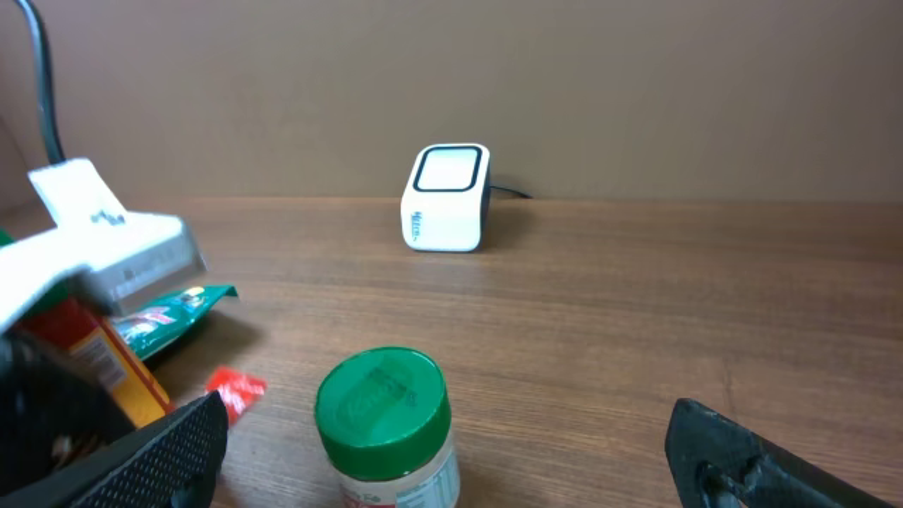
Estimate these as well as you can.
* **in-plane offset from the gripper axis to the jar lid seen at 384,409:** Left: 3 centimetres; down: 8 centimetres.
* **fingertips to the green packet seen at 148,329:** 36 centimetres.
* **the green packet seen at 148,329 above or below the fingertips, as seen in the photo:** Above.
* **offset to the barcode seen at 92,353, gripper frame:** Left: 20 centimetres; down: 8 centimetres; forward: 13 centimetres.
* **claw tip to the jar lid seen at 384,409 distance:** 13 centimetres.
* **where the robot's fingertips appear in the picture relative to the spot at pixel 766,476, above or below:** Above.
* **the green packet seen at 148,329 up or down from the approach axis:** Down.
